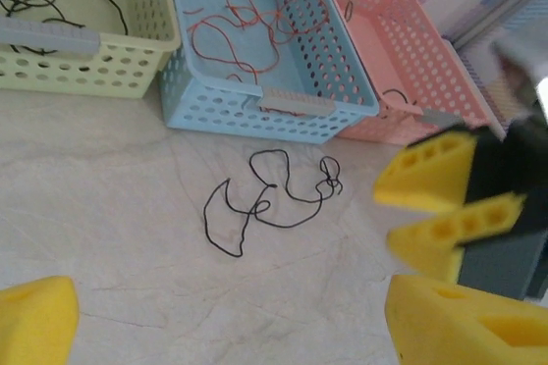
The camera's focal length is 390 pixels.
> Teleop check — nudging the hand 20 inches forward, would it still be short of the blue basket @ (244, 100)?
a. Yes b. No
b
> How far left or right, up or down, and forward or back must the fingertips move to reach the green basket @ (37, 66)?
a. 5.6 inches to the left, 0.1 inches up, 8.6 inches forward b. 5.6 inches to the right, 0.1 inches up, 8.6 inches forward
a
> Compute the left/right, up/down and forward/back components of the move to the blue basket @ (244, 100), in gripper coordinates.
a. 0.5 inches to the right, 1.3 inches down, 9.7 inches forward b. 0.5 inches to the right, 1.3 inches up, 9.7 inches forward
a
